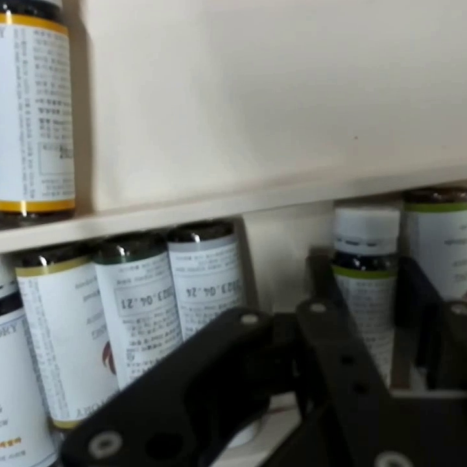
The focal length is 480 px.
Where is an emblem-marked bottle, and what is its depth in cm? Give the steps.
Position in the image: (54, 270)
Edges: (33, 344), (106, 327)
Apparent size = √((106 - 33)² + (344 - 327)²) = 75 px
True size ≈ 2.3 cm
Depth = focal length × true size / apparent size = 480 × 2.3 / 75 = 14.7 cm
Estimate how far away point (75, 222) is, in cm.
14.9
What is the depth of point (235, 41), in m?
0.16
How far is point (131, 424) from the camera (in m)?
0.09
